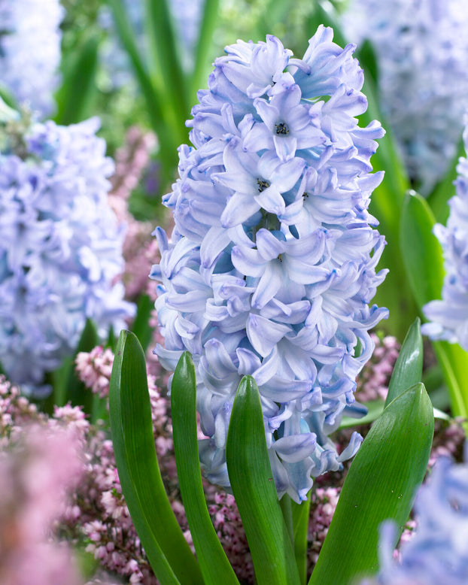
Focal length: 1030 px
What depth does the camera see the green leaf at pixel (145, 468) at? The green leaf at pixel (145, 468) sits about 13.6 in away.
